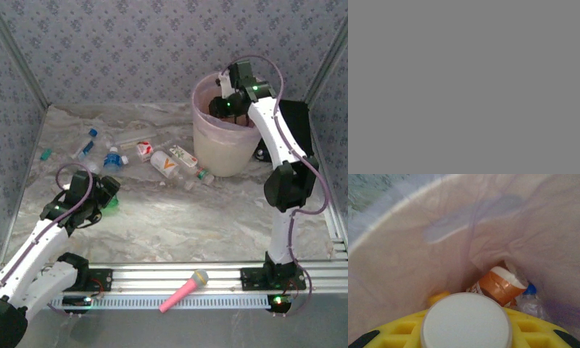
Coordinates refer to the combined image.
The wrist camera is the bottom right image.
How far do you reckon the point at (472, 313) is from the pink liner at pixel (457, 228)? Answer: Roughly 8.2 cm.
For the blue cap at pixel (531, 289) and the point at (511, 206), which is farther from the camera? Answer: The blue cap at pixel (531, 289) is further away.
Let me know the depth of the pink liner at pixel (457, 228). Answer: Roughly 12.7 cm.
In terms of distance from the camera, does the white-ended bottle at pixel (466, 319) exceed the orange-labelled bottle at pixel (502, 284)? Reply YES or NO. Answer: NO
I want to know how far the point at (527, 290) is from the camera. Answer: 29.6 cm.
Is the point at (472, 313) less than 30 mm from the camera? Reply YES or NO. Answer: NO
